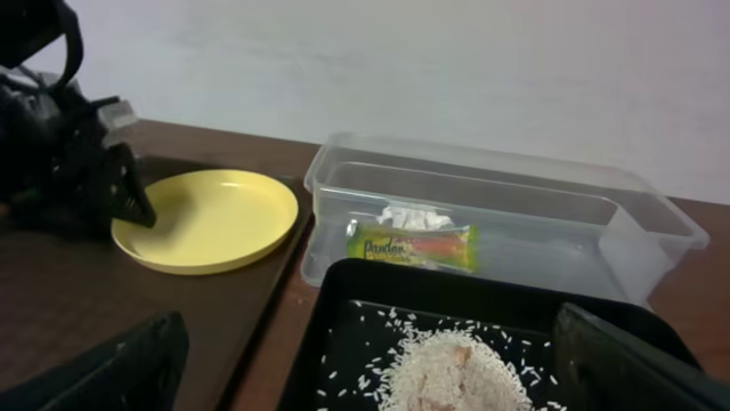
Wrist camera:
Please estimate how far the plate @ x=226, y=210 lies ahead of the gripper tips along its pointing axis. In mm, please. A rough figure will do.
306 mm
Would moving the gripper 400 mm in its pointing direction leave it still before the green-yellow wrapper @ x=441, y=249?
no
How far should the end effector advance along its axis to be level with the black tray @ x=447, y=298? In mm, please. A rough figure will do.
175 mm
